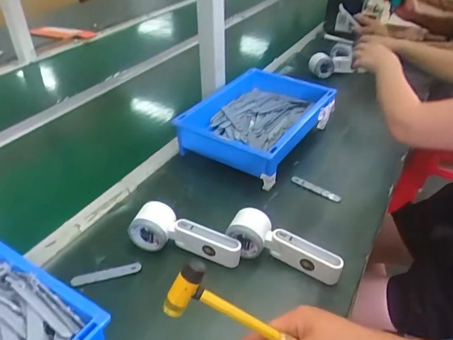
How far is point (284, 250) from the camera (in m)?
0.533
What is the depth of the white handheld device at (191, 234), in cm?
57.8
